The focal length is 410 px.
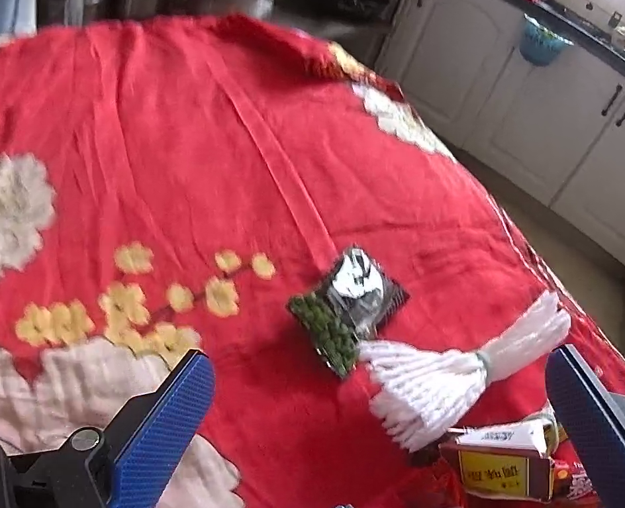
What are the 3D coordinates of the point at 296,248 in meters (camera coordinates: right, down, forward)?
(-0.010, -0.003, 0.258)

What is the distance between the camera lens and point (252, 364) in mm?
203

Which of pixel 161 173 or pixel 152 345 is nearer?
pixel 152 345

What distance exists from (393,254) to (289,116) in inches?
6.93

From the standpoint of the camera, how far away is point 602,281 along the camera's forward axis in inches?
49.26

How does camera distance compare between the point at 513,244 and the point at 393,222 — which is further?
the point at 513,244

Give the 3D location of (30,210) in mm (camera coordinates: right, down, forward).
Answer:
(-187, -26, 220)

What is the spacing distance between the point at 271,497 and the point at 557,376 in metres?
0.135

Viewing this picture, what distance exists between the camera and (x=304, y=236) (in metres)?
0.266

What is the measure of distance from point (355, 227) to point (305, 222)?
0.117 ft

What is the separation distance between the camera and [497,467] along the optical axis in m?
0.155

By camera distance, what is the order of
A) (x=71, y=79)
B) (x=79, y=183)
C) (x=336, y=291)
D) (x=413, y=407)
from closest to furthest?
(x=413, y=407) → (x=336, y=291) → (x=79, y=183) → (x=71, y=79)

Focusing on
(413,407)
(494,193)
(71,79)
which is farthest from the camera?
(494,193)

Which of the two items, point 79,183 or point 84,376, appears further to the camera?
point 79,183

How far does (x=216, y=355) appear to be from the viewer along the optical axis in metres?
0.200

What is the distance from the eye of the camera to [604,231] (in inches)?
48.30

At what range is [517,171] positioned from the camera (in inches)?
52.85

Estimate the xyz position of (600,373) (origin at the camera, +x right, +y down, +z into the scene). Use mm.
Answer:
(224, 98, 254)

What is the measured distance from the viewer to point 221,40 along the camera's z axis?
43.5 centimetres

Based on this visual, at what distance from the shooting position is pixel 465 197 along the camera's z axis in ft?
1.129

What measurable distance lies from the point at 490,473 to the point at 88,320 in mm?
210

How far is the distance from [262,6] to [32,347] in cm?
87.1

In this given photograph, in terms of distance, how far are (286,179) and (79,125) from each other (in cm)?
17.7
